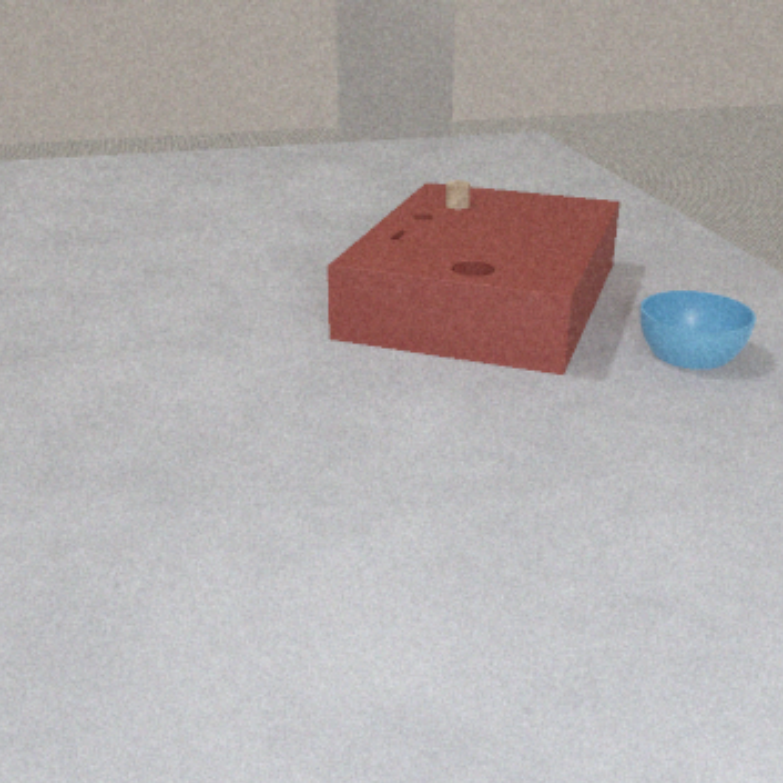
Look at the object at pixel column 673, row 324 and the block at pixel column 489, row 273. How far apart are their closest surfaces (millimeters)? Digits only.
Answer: 31
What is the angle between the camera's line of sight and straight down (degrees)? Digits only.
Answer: 63
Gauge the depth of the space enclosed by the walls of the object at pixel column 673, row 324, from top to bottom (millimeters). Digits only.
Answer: 23
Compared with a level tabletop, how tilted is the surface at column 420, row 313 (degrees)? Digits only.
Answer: 90
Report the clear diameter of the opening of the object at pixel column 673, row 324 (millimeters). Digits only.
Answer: 57
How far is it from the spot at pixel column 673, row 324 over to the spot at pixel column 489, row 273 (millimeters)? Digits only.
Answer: 111
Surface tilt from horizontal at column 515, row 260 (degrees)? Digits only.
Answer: 0
